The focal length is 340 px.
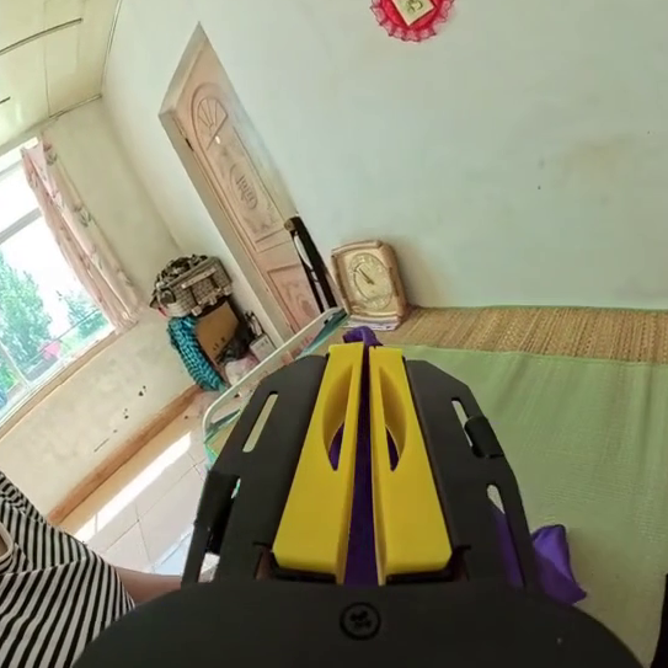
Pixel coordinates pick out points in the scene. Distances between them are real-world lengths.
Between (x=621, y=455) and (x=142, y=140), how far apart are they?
3.207m

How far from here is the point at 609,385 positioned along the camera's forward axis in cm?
59.8

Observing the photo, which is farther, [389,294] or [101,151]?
[101,151]

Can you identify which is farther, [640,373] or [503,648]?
[640,373]

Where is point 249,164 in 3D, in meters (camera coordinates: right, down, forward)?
(-0.454, -0.886, 1.666)

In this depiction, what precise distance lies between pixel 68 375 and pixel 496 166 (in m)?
3.224

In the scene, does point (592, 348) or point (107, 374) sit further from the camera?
point (107, 374)

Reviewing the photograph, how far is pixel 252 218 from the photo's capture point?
1970 millimetres

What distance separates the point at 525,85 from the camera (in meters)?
0.617

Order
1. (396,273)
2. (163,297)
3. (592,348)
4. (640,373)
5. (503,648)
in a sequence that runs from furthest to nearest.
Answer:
(163,297)
(396,273)
(592,348)
(640,373)
(503,648)

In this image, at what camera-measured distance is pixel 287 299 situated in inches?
89.21

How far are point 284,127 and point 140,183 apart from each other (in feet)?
6.986

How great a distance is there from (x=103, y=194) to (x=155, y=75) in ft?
4.165

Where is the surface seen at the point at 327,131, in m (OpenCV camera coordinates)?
(-0.034, -0.733, 1.131)

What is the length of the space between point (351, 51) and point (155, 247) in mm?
2537

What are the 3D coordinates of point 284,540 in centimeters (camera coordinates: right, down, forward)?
(-1.0, 4.0, 6.0)

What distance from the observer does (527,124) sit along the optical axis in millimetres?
677

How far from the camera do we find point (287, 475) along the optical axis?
0.072 meters

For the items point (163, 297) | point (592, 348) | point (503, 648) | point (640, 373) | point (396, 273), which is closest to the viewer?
point (503, 648)

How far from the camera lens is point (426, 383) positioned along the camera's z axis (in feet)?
0.318

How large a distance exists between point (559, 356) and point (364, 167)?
871 millimetres

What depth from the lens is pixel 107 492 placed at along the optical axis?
8.007 ft

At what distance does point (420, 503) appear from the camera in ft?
0.215
